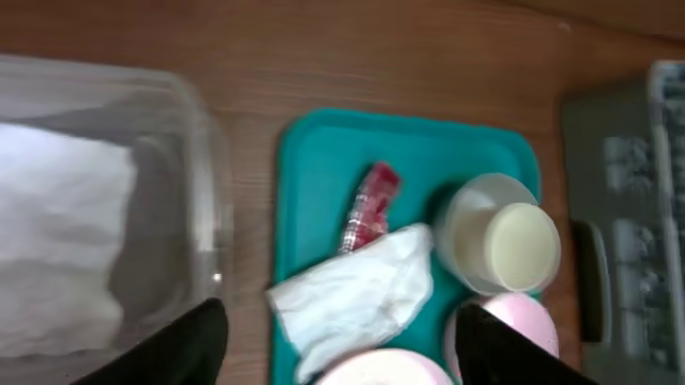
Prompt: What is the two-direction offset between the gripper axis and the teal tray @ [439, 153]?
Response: 0.104 m to the right; 0.055 m down

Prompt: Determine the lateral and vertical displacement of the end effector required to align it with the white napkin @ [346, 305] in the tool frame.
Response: 0.003 m to the right; 0.160 m down

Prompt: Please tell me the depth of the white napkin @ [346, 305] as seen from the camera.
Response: 0.319 m

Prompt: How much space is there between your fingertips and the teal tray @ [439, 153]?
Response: 0.311 m

